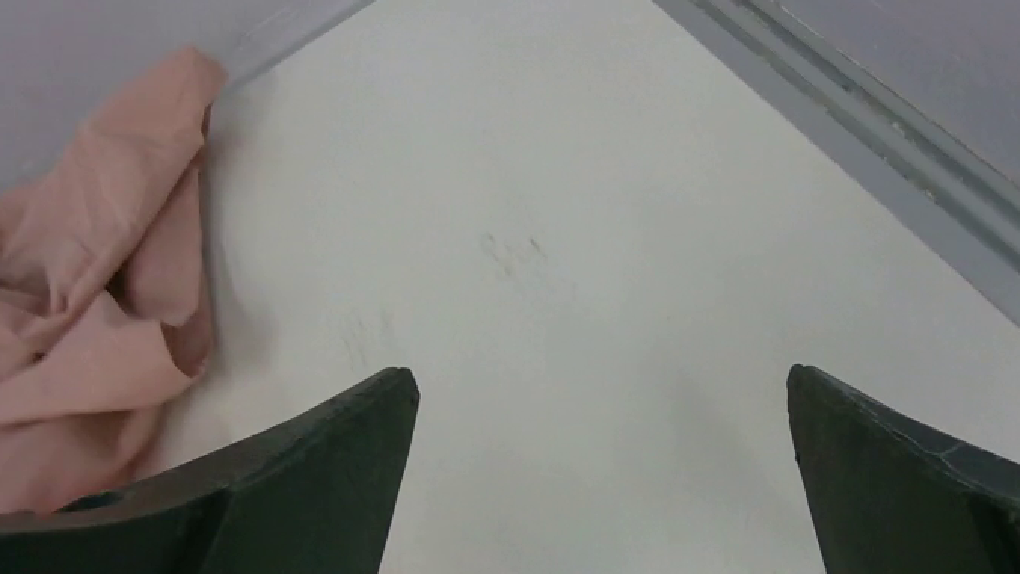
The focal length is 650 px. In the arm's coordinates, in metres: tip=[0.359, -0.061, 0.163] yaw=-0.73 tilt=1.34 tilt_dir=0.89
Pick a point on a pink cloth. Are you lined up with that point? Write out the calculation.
Pink cloth: pixel (88, 313)
Spot straight below the gripper: (671, 492)
Gap right in the image ≈ -0.283 m
Gap up in the image ≈ 0.087 m
Image right, in the arm's axes = (cos(yaw), sin(yaw)) = (cos(-0.73), sin(-0.73)) = (0.745, -0.667)
Image up, in the arm's axes = (-sin(yaw), cos(yaw)) = (0.667, 0.745)
Move = gap right × image right + gap up × image up = -0.283 × (0.745, -0.667) + 0.087 × (0.667, 0.745) = (-0.153, 0.254) m
New position = tip + move = (0.359, -0.061) + (-0.153, 0.254) = (0.206, 0.193) m
Length of the move = √((-0.153)² + 0.254²) = 0.297 m
Lined up (within 0.02 m)? 0.297 ≥ 0.02, so no
